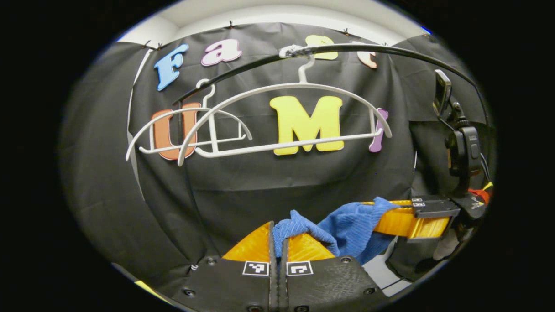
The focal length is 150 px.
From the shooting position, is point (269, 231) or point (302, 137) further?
point (302, 137)

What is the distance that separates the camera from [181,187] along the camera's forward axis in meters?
0.606

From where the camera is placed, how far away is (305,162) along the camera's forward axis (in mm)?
636

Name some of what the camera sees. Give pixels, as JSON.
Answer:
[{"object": "white hangers", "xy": [287, 144]}, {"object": "blue cloth", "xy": [348, 227]}, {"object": "black rail", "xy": [352, 49]}]

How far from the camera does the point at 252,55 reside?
0.538m

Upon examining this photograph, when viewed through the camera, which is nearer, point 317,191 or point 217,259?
point 217,259

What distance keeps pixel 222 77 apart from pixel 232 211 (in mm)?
645

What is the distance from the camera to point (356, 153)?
0.643m

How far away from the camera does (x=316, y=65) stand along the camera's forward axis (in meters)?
0.566

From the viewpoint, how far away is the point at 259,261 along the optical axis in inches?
2.64

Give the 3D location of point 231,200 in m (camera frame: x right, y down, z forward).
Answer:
(-0.216, 0.238, 0.632)

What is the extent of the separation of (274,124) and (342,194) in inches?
20.55

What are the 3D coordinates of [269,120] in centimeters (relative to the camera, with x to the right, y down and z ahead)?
(-3.7, -17.5, 61.7)

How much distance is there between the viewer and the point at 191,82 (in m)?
0.524

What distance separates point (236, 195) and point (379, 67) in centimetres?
111.8

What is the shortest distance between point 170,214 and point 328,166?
0.929 metres

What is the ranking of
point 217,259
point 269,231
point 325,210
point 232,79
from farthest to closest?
point 325,210 > point 232,79 > point 269,231 > point 217,259

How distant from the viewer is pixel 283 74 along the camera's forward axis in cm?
57.7
